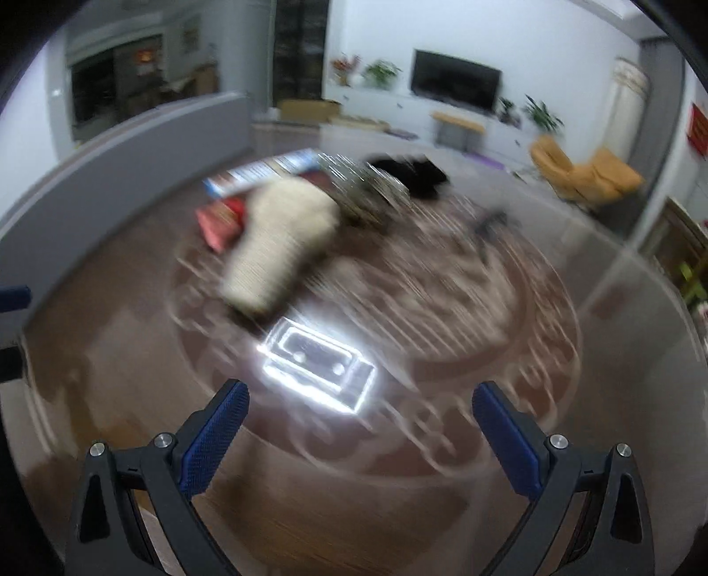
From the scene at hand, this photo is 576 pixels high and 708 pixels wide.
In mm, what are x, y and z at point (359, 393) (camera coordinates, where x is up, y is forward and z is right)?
(-47, 139, 1)

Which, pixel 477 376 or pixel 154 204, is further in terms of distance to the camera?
pixel 154 204

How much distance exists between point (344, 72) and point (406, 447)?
344.9cm

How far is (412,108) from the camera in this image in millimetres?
2176

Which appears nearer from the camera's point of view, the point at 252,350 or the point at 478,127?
the point at 252,350

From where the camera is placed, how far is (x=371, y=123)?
226.6cm

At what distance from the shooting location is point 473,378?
14.9cm

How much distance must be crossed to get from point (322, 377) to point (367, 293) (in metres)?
0.068

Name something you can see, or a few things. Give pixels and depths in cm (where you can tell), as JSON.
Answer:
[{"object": "sorting box", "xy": [133, 146]}, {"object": "bright lamp glare", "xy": [319, 370], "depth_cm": 14.6}, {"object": "cream cloth bag", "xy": [277, 242], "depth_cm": 15.8}, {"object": "red packet", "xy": [221, 219], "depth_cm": 20.5}, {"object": "blue-and-white packet", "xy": [261, 171], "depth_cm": 25.0}]

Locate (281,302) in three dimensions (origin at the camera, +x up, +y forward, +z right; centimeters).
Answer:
(0.1, 17.4, -5.0)

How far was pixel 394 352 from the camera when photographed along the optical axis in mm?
158

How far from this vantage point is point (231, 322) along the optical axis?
16.0 centimetres

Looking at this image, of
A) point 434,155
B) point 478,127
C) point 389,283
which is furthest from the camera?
point 478,127

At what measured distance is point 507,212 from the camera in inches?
11.75

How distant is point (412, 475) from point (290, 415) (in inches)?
2.68

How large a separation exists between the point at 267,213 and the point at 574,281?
301 millimetres

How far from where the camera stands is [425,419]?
0.432 feet

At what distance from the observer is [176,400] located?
0.122 meters
